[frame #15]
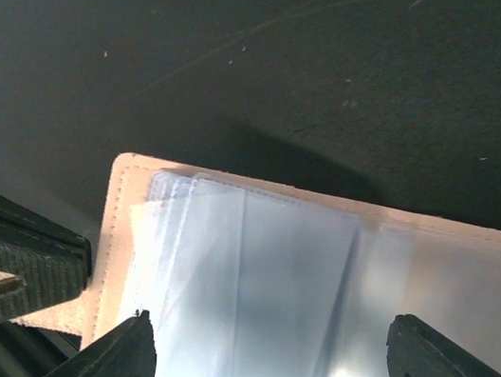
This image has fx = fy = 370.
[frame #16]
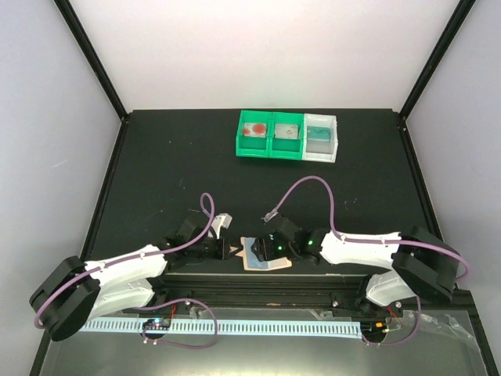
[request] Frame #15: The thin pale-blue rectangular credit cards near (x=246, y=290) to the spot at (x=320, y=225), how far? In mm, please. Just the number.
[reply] 32
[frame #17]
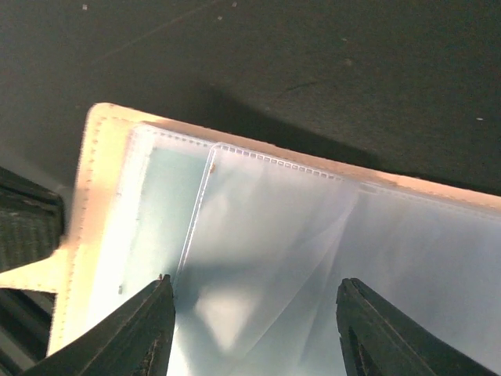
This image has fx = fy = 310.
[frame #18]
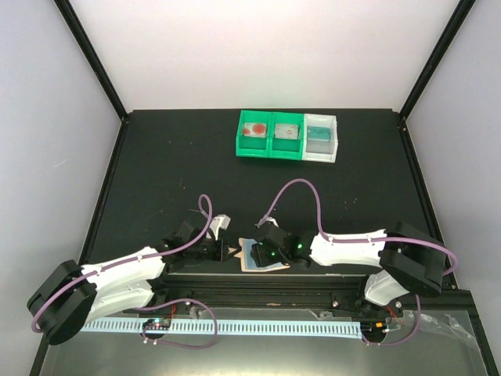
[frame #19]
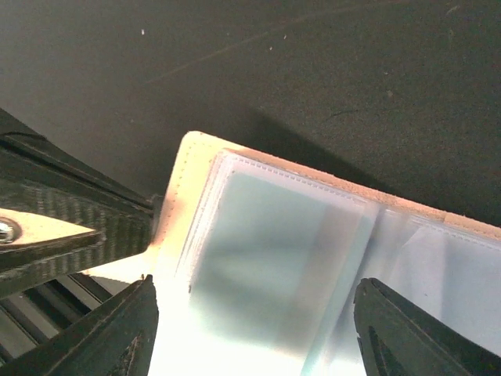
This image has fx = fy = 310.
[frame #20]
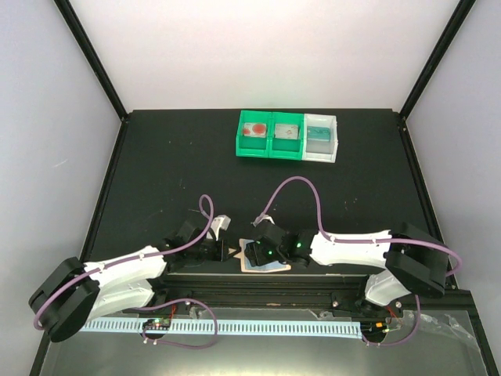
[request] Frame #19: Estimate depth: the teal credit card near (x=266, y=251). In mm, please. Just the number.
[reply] 112
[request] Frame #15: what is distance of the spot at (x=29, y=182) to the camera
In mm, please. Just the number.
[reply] 219
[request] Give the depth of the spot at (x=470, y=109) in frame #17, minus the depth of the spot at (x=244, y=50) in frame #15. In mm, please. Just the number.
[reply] -60
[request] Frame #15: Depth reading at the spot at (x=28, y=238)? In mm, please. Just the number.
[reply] 105
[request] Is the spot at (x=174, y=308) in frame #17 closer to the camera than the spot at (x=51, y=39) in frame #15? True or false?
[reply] True
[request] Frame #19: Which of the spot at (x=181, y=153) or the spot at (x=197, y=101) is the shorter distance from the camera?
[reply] spot at (x=181, y=153)
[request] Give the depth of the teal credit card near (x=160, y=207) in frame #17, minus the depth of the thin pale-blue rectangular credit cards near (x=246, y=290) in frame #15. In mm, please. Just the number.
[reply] -25
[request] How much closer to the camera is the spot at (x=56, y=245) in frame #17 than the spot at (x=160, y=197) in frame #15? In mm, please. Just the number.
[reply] 34
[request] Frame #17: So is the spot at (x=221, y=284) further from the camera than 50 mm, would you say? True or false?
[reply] True
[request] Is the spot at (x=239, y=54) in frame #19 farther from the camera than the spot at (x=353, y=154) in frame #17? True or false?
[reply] True
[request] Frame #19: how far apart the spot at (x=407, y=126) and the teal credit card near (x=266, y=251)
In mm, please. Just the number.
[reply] 73
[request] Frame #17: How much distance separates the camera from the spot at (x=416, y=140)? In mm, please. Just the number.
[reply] 100
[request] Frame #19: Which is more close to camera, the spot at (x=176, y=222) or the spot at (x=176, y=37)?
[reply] spot at (x=176, y=222)
